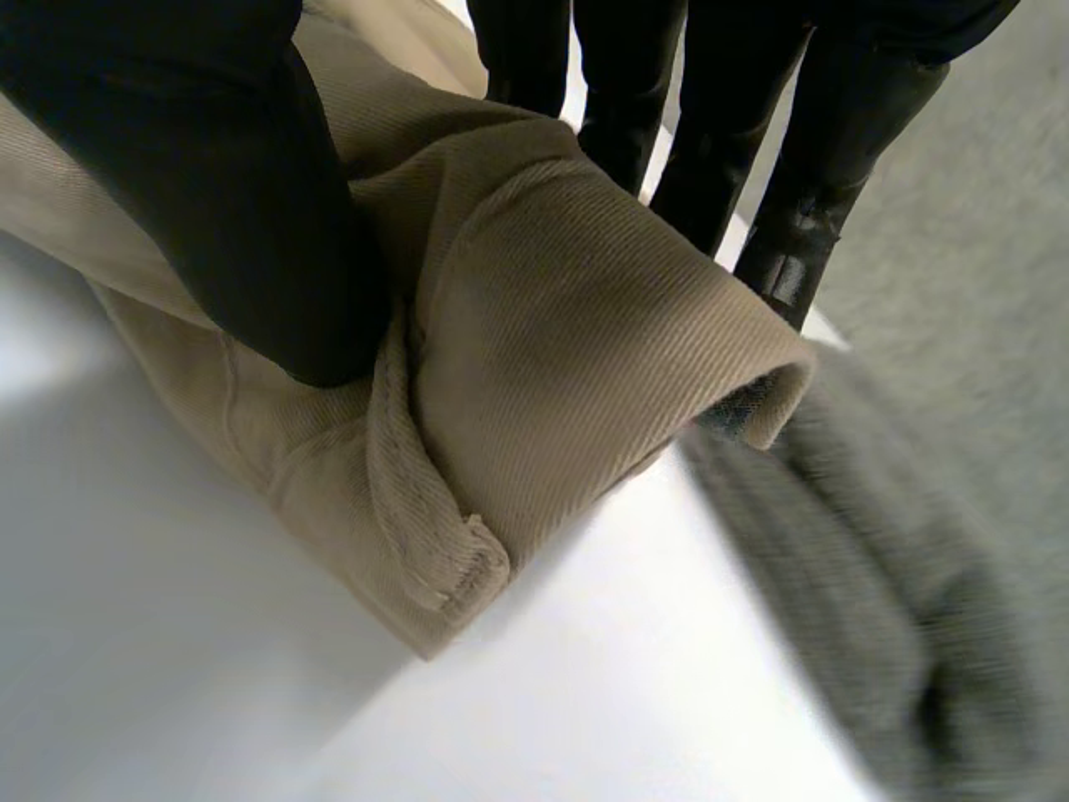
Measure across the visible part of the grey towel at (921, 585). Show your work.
Physical size: about 9.0 cm
Edges: (800, 656), (996, 543)
Size in pixels = sqrt((996 - 800)^2 + (656 - 543)^2) = 226 px
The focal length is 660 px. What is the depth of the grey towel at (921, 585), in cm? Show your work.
Distance from the camera = focal length * physical size / size in pixels = 660 * 9.0 / 226 = 26.3 cm
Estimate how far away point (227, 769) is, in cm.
13.0
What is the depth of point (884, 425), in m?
0.29
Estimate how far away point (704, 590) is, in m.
0.26
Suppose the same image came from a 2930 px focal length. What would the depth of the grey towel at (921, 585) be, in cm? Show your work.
Distance from the camera = focal length * physical size / size in pixels = 2930 * 9.0 / 226 = 116.7 cm
